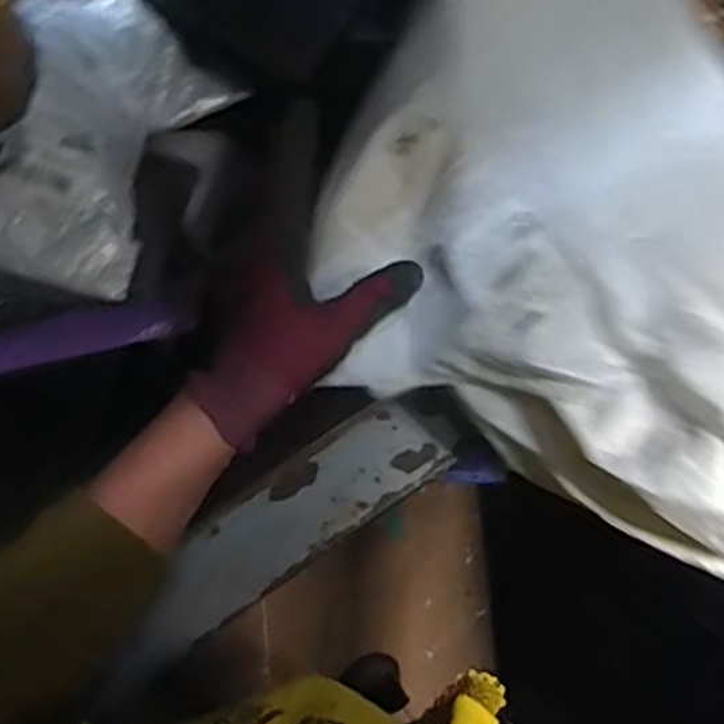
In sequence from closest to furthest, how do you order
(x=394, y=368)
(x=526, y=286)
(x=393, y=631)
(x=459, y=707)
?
(x=526, y=286)
(x=394, y=368)
(x=459, y=707)
(x=393, y=631)

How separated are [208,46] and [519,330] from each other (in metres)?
0.348

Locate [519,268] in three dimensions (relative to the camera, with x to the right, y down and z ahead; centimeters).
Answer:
(8.2, -4.8, 41.1)

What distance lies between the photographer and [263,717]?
350 mm

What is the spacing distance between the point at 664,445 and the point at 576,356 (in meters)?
0.067

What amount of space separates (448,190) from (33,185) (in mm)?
248

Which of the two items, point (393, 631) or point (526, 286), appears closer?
point (526, 286)

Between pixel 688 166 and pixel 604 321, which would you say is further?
pixel 688 166

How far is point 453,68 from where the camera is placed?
0.414 meters

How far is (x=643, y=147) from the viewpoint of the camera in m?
0.479

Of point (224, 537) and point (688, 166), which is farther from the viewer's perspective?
point (224, 537)

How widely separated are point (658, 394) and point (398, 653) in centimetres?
98.4

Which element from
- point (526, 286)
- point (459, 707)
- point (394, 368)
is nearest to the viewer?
point (526, 286)

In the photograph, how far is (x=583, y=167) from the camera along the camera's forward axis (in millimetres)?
458

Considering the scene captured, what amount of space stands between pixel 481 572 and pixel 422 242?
0.975 m

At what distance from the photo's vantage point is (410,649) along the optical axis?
129.6 centimetres

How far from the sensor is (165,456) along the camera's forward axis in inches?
17.18

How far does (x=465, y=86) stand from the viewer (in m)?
0.415

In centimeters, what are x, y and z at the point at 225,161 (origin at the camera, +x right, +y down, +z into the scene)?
(-10.2, -15.3, 62.8)

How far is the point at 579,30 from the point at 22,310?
0.373m

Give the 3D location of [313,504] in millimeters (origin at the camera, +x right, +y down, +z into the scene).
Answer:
(-32, 99, 561)

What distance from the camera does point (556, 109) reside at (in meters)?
0.449

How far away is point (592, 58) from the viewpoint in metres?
0.463
